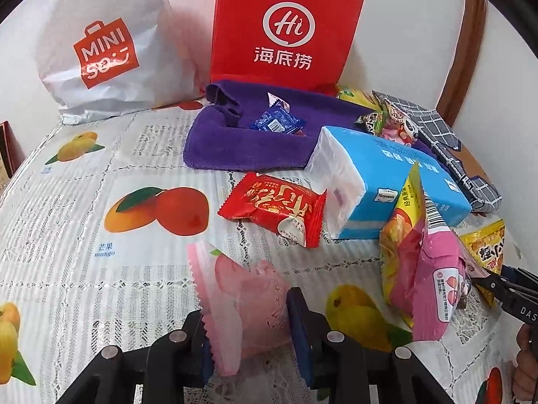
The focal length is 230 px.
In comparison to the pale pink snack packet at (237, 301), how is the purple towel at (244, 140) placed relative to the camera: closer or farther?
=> farther
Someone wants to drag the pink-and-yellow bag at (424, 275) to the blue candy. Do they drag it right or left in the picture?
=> left
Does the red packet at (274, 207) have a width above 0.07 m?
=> no
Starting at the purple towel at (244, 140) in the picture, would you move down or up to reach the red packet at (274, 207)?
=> down
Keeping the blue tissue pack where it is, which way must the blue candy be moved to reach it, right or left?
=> right
